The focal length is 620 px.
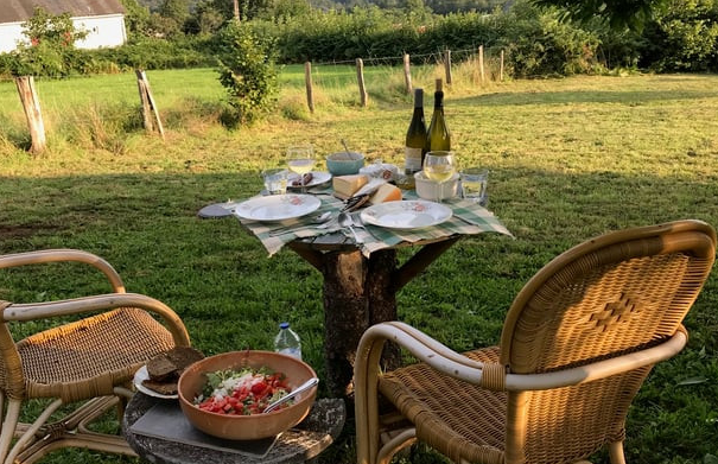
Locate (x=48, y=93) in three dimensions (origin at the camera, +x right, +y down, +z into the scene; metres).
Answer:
(-8.03, -3.59, 15.87)

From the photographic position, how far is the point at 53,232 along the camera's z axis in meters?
4.98

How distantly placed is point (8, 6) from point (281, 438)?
48.5 meters

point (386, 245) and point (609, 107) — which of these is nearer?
point (386, 245)

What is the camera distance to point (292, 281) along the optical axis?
3.95m

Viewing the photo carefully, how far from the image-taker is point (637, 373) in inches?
61.1

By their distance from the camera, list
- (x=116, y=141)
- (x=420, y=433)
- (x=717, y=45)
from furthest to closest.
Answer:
(x=717, y=45), (x=116, y=141), (x=420, y=433)

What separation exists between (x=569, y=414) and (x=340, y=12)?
25277 millimetres

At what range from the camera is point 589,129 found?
870 cm

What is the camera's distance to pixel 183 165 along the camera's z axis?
23.9 feet

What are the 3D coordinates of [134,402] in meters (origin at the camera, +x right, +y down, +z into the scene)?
(-0.63, 0.48, 1.73)

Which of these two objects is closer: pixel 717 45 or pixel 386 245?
pixel 386 245

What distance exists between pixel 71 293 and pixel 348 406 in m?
2.20

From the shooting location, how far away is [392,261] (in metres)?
2.42

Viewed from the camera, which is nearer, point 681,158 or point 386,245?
point 386,245

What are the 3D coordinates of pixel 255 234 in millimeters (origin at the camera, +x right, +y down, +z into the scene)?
(-346, 8, 2069)

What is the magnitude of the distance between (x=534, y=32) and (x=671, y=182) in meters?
10.9

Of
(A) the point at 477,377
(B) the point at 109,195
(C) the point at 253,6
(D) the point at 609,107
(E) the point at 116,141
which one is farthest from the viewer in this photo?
(C) the point at 253,6

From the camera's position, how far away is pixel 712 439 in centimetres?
240

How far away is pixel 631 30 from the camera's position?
2496mm

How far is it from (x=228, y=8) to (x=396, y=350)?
45.8m

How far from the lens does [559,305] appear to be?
4.02ft

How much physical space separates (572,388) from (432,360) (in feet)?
1.09
